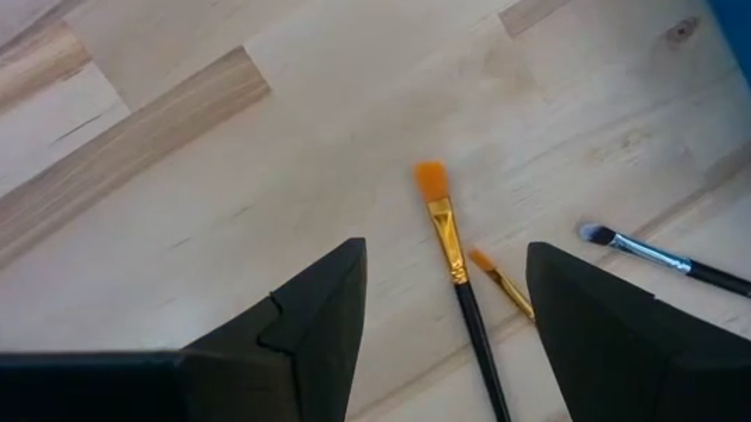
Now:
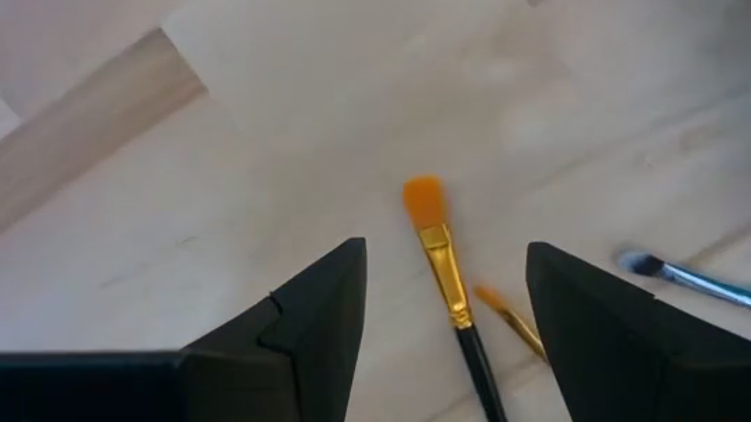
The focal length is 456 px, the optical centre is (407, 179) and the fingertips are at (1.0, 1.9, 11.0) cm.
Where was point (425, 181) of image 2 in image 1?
[432, 164]
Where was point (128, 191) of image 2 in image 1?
[203, 168]
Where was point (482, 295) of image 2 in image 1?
[475, 257]
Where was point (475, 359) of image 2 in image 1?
[470, 315]
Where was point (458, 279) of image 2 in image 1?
[457, 242]
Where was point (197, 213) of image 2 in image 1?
[254, 188]
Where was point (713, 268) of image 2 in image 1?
[653, 239]
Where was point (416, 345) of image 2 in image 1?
[421, 298]
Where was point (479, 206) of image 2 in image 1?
[473, 185]
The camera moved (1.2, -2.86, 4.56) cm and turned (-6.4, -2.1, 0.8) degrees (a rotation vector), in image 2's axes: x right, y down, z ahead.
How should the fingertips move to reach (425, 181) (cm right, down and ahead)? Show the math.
Match in image 1: (432, 164)
Lens distortion: small
With the camera's turn undone = (432, 164) rotated by (6.4, 2.1, -0.8) degrees = (449, 112)
Disparity in y = 112 - 181 = -69 px
Pixels from centre = 112 - 179 = -67 px
Depth = (focal length · move down - pixels from centre · move ahead) / disparity = (456 · (-2.86) - (-67) · 4.56) / (-69) = (-1304.16 - (-305.52)) / (-69) = -998.64 / (-69) = 14.5 cm
Right of the camera = (x - centre x) · depth / focal length = (425 - 407) · 14.5 / 456 = 0.6 cm
Down from the camera = (y - centre y) · depth / focal length = (181 - 179) · 14.5 / 456 = 0.1 cm
Offset = (right, down, depth) - fingertips = (0.6, 0.1, 14.5) - (1.0, 1.9, 11.0) = (-0.4, -1.8, 3.5) cm
Between the fingers? no
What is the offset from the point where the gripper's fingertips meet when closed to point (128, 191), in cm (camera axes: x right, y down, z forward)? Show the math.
Match in image 1: (203, 168)
Lens distortion: small
With the camera's turn undone = (203, 168) rotated by (6.4, 2.1, -0.8) degrees = (221, 120)
Disparity in x = 221 - 128 = 93 px
Pixels from centre = 221 - 407 = -186 px
Depth = (focal length · move right - pixels from centre · move ahead) / disparity = (456 · 1.2 - (-186) · 4.56) / 93 = (547.2 - (-848.16)) / 93 = 1395.36 / 93 = 15.0 cm
Right of the camera = (x - centre x) · depth / focal length = (128 - 407) · 15.0 / 456 = -9.2 cm
Down from the camera = (y - centre y) · depth / focal length = (191 - 179) · 15.0 / 456 = 0.4 cm
Offset = (right, down, depth) - fingertips = (-9.2, 0.4, 15.0) - (1.0, 1.9, 11.0) = (-10.2, -1.5, 4.0) cm
Between the fingers? no
